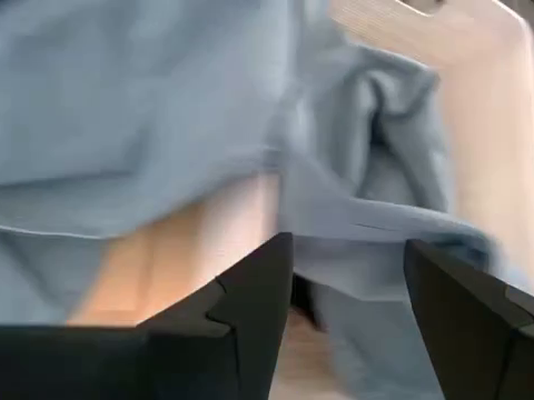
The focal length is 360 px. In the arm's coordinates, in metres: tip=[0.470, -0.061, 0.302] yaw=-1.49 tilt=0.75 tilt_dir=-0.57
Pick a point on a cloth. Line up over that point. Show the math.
Cloth: pixel (126, 111)
Where the gripper would land: (174, 273)
Gap right in the picture: about -0.064 m
Gap up in the picture: about 0.133 m
Picture right, in the arm's axes = (cos(yaw), sin(yaw)) = (cos(-1.49), sin(-1.49)) = (0.081, -0.997)
Picture up, in the arm's axes = (-sin(yaw), cos(yaw)) = (0.997, 0.081)
Move = gap right * picture right + gap up * picture up = -0.064 * (0.081, -0.997) + 0.133 * (0.997, 0.081) = (0.127, 0.075) m
Goal = tip + move = (0.470, -0.061) + (0.127, 0.075) = (0.597, 0.014) m
Distance to move = sqrt(0.127^2 + 0.075^2) = 0.147 m
Already lined up (within 0.02 m)? 0.147 >= 0.02, so no
